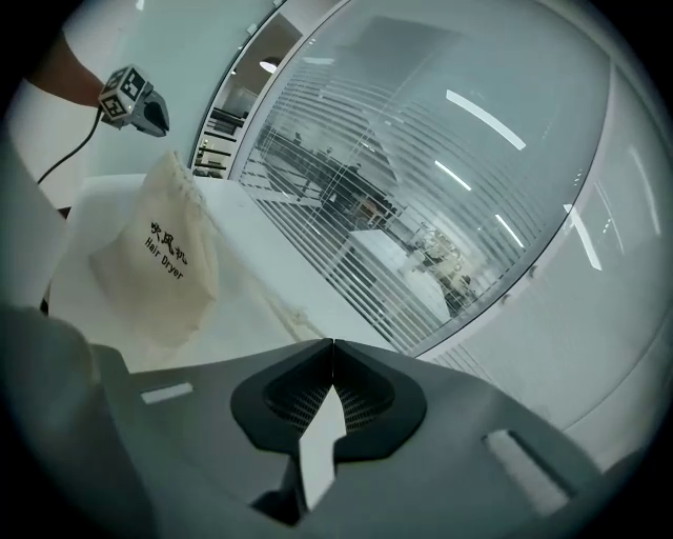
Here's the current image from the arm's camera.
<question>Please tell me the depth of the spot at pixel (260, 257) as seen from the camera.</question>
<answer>15.9 inches.</answer>
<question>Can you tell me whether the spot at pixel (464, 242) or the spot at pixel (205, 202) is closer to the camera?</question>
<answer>The spot at pixel (464, 242).</answer>
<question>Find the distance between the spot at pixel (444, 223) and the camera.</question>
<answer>13.2 inches.</answer>
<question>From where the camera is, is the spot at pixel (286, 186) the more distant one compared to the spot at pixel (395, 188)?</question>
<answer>Yes.</answer>
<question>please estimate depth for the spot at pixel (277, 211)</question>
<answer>22.6 inches.</answer>
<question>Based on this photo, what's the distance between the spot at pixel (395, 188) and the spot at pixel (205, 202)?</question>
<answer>22.6 inches.</answer>
